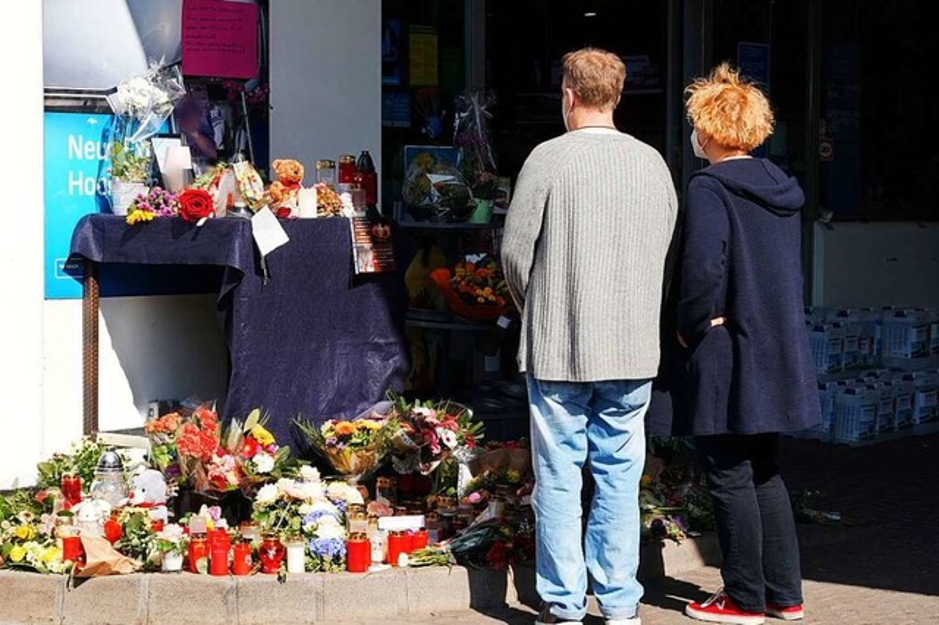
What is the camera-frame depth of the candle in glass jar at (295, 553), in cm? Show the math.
Edges: (295, 537), (295, 574)
Physical span across the line of sight: about 13.5 cm
Span in the image = 574 - 537 = 37 px
Focal length: about 1680 px
Distance from the camera = focal length * physical span / span in the image = 1680 * 13.5 / 37 = 613.0 cm
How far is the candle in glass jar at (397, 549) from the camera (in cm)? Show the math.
Edges: (395, 531), (394, 566)
Physical span across the line of sight: about 13.3 cm
Span in the image = sqrt((395 - 394)^2 + (566 - 531)^2) = 35 px
Distance from the camera = focal length * physical span / span in the image = 1680 * 13.3 / 35 = 638.4 cm
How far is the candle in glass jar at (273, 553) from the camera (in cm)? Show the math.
Edges: (271, 534), (271, 574)
Physical span across the line of sight: about 15.3 cm
Span in the image = 574 - 534 = 40 px
Distance from the camera = focal length * physical span / span in the image = 1680 * 15.3 / 40 = 642.6 cm
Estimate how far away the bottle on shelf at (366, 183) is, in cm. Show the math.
Edges: (365, 150), (368, 209)
Physical span across the line of sight: about 28.0 cm
Span in the image = sqrt((368 - 365)^2 + (209 - 150)^2) = 59 px
Distance from the camera = focal length * physical span / span in the image = 1680 * 28.0 / 59 = 797.3 cm
